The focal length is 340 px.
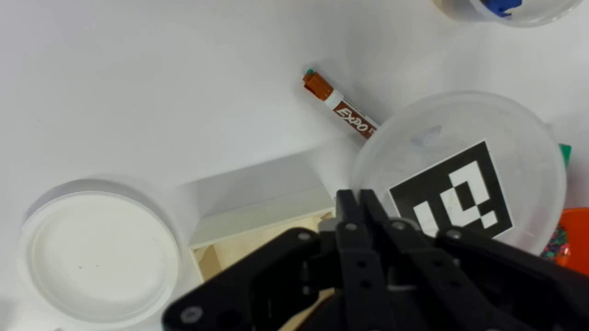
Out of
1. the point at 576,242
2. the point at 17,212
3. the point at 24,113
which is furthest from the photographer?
the point at 576,242

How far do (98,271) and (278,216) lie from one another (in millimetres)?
205

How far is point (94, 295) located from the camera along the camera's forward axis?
14.05 inches

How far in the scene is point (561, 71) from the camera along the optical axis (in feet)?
1.124

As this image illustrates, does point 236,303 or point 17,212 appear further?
point 17,212

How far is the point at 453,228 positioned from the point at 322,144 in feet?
0.738

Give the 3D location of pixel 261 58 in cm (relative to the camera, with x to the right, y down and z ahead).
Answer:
(-3.3, -10.2, 31.3)

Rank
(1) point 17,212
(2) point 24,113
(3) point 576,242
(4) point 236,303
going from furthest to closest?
(3) point 576,242, (1) point 17,212, (2) point 24,113, (4) point 236,303

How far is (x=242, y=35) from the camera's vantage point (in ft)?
1.005

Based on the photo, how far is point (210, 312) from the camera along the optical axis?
85mm

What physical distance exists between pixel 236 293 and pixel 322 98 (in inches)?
9.83

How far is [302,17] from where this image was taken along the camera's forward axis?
307mm

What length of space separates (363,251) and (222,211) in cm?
26.7

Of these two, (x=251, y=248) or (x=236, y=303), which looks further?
(x=251, y=248)

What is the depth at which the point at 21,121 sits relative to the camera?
0.306m

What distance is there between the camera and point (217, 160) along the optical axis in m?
0.336

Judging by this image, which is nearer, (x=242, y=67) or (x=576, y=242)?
(x=242, y=67)

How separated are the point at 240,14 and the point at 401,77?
0.164 m

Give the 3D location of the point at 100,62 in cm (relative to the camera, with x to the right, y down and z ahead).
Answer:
(-17.5, -9.3, 30.0)

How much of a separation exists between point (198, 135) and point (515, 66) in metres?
0.322

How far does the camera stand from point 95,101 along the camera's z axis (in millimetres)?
309

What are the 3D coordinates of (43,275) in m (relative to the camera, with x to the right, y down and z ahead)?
(-0.252, 0.107, 0.336)

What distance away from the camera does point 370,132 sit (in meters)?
0.326
